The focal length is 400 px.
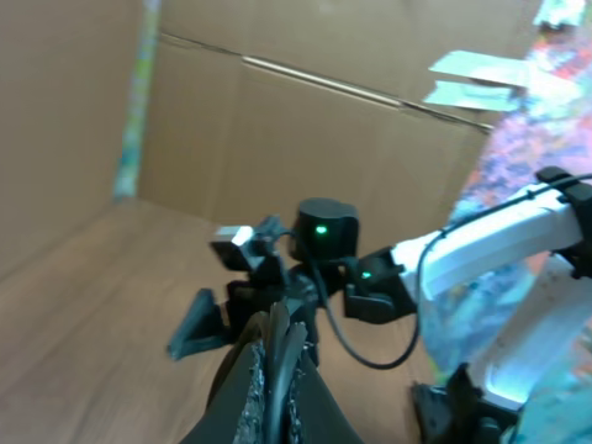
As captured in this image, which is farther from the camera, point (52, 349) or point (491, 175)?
point (491, 175)

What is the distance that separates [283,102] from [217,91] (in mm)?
160

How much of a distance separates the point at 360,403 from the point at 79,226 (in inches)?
27.23

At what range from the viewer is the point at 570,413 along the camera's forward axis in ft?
4.115

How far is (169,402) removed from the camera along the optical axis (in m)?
0.557

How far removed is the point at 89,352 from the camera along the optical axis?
1.932 ft

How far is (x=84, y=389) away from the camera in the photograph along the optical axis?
1.751 ft

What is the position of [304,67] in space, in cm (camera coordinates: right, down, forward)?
(1.7, -35.5, 91.9)

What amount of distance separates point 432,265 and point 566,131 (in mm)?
733

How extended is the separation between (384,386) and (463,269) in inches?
14.37

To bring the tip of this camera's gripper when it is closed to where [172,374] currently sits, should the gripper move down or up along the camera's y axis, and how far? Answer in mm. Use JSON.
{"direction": "down", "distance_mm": 198}

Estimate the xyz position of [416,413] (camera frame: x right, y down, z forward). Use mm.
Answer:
(202, 324, 681)

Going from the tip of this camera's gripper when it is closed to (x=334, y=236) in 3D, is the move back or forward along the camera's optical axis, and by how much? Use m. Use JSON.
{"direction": "forward", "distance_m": 0.342}

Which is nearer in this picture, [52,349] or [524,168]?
[52,349]

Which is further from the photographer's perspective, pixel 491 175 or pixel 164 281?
pixel 491 175

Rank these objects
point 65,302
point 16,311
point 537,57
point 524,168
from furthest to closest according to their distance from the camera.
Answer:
point 524,168 → point 537,57 → point 65,302 → point 16,311

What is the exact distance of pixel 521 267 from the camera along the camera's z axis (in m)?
1.083

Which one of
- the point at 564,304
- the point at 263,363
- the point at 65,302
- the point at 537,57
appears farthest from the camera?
the point at 537,57

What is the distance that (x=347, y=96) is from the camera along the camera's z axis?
935 millimetres

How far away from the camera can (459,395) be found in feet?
1.776

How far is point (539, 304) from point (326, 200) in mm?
276

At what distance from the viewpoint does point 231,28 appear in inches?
35.52

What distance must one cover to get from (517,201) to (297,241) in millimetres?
241

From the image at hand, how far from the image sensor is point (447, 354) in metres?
1.213

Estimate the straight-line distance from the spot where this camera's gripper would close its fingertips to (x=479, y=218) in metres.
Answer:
0.411

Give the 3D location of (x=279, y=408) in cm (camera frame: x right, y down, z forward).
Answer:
(-0.3, 3.4, 7.3)

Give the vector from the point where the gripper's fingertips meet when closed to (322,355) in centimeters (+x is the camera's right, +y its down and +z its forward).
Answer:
(5.3, 21.2, 64.5)
